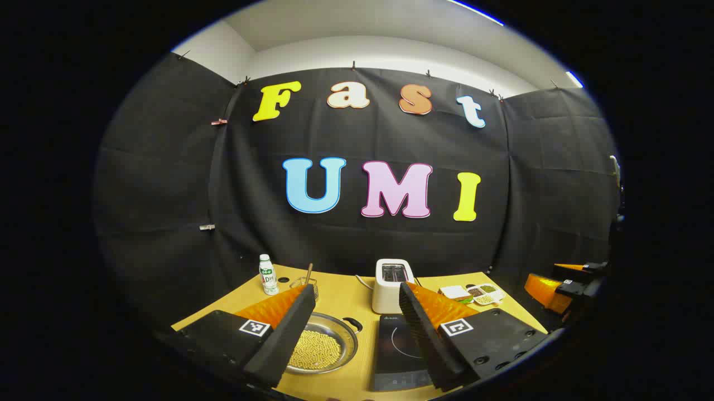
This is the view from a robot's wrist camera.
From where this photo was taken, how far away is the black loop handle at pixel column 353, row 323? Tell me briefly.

That's 0.432 m.

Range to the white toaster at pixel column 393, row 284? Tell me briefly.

That's 0.495 m.

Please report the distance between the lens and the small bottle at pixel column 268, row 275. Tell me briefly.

About 0.579 m.

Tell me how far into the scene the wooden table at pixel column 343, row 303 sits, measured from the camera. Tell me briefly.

The camera is 0.600 m from the wooden table at pixel column 343, row 303.

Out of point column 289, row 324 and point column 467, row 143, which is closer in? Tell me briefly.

Looks like point column 289, row 324.

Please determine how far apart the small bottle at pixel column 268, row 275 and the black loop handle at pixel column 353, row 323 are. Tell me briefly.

Straight line: 0.377 m.

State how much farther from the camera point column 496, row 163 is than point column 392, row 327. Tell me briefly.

Close to 0.490 m.

